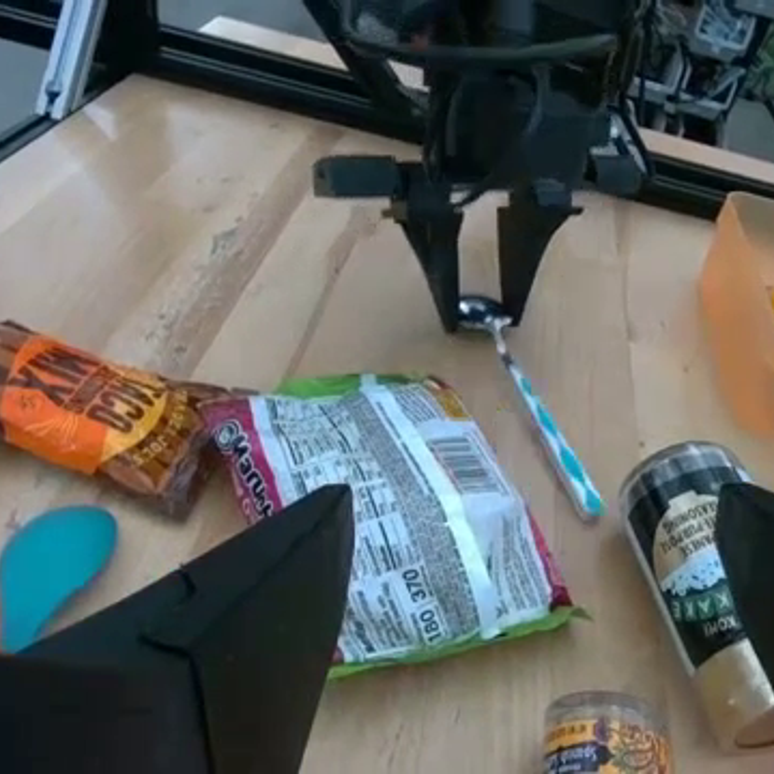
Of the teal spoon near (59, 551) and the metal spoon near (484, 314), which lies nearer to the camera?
The teal spoon
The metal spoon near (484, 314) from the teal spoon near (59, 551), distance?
Approximately 24.8 centimeters
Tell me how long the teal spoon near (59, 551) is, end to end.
Approximately 5.2 centimeters
